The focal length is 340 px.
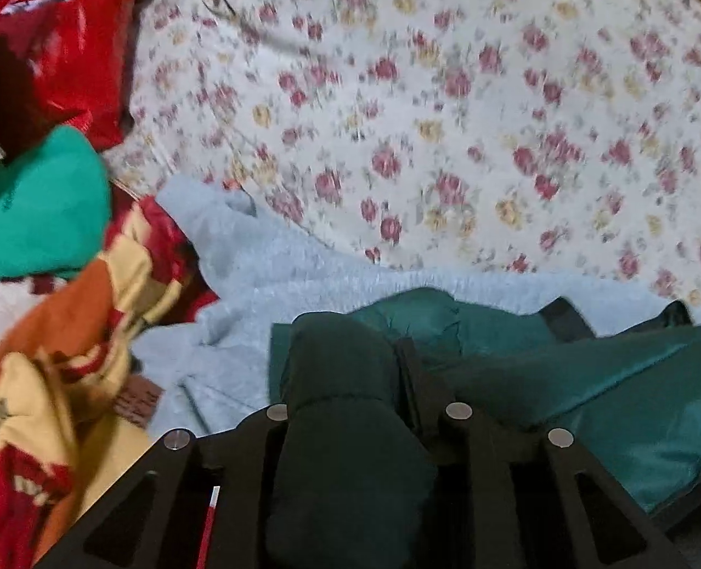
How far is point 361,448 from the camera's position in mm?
68

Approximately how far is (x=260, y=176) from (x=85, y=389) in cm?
24.6

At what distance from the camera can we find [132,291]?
22.3 cm

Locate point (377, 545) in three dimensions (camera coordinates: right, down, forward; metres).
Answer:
(0.004, 0.048, 0.048)

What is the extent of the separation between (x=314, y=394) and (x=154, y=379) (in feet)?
0.623

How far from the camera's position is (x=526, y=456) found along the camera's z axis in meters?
0.065

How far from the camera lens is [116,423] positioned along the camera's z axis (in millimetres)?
186

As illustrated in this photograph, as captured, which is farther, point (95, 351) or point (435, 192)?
point (435, 192)

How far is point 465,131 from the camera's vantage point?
0.281m

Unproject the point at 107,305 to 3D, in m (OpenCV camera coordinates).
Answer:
(-0.184, 0.018, 0.208)

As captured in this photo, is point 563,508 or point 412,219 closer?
point 563,508

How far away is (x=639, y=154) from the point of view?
23.1cm

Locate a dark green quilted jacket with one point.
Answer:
(669, 393)

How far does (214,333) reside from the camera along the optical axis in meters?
0.238

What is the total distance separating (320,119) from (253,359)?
23.2cm

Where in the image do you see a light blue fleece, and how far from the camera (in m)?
[269, 284], 0.253 m

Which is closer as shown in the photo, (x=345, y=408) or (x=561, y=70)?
(x=345, y=408)

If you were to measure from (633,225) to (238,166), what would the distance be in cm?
40.7

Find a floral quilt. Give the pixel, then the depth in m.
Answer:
(477, 103), 0.275 m

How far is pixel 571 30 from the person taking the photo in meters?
0.215
